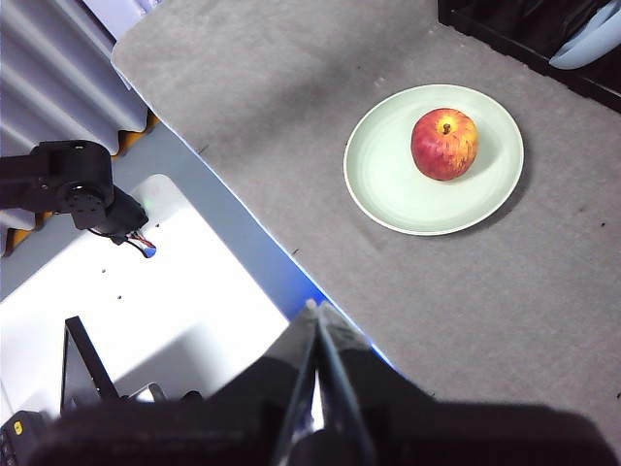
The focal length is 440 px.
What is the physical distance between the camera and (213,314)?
1.705ft

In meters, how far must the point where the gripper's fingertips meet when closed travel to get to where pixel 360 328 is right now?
0.35

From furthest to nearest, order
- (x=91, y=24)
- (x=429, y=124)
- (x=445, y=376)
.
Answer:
(x=91, y=24), (x=429, y=124), (x=445, y=376)

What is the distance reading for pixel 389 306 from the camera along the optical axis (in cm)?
47.2

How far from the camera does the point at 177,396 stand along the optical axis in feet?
1.61

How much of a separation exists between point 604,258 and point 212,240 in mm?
440

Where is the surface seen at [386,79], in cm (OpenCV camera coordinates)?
(9.2, -20.6, 59.3)

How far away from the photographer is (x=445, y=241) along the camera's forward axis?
0.48 metres

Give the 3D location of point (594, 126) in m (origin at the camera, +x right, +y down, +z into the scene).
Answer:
(0.309, -0.117, 0.491)

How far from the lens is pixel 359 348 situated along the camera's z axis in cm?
10.2

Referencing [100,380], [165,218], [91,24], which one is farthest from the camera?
[91,24]

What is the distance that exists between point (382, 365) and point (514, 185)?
425 millimetres

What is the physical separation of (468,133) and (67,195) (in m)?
0.42

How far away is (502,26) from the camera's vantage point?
554mm

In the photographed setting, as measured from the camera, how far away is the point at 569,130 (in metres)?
0.50

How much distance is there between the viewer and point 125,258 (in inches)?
22.85

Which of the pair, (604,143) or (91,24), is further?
(91,24)

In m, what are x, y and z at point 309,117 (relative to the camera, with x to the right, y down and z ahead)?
(-0.013, -0.156, 0.601)

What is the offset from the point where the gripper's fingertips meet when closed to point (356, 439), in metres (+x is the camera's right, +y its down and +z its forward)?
(0.007, 0.011, -0.055)

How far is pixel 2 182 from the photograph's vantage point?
1.368 feet

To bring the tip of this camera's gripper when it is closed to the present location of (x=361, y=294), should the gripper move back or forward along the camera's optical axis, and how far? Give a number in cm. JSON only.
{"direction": "forward", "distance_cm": 35.2}

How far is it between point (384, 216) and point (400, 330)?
13.2cm

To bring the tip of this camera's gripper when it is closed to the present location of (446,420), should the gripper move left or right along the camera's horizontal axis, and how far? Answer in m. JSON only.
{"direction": "right", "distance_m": 0.016}

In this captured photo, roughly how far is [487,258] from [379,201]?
13.7cm

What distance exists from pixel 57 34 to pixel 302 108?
1107 millimetres

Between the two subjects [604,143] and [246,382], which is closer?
[246,382]
